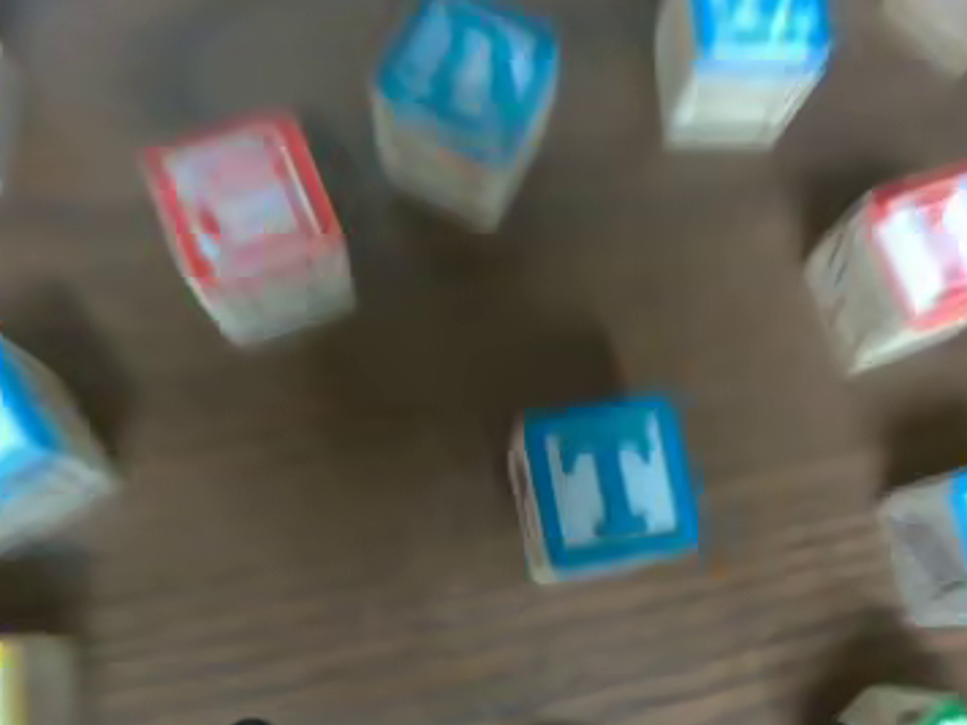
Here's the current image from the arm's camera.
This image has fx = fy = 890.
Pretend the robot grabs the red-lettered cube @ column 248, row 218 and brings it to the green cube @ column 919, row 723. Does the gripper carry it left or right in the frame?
Right
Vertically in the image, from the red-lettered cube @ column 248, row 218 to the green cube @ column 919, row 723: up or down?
Down
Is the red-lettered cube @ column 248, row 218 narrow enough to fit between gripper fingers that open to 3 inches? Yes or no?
Yes
